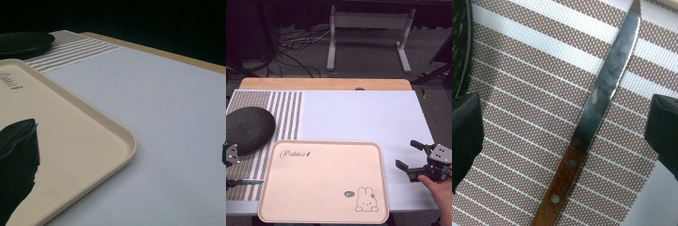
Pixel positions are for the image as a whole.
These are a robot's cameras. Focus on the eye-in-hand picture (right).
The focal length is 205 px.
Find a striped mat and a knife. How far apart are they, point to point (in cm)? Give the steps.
Striped mat: at (539, 85), depth: about 14.6 cm
Knife: at (595, 108), depth: about 13.9 cm
Offset in the image plane: about 4.2 cm
Depth offset = 14.6 - 13.9 = 0.7 cm
Straight-line distance = sqrt(offset in the image plane^2 + depth offset^2) = sqrt(4.2^2 + 0.7^2) = 4.3 cm
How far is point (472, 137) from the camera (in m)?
0.088
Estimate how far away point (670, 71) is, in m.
0.133
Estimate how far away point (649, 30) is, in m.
0.132
